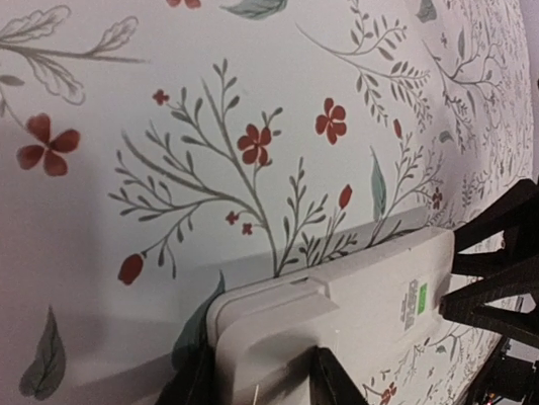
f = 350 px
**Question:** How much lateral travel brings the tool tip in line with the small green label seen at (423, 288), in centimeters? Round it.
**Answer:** Right 7 cm.

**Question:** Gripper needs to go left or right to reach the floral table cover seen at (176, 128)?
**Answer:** Left.

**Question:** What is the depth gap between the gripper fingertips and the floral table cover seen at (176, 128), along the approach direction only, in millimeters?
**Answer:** 22 mm.

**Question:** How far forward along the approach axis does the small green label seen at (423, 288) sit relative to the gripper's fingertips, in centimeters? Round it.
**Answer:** 5 cm.

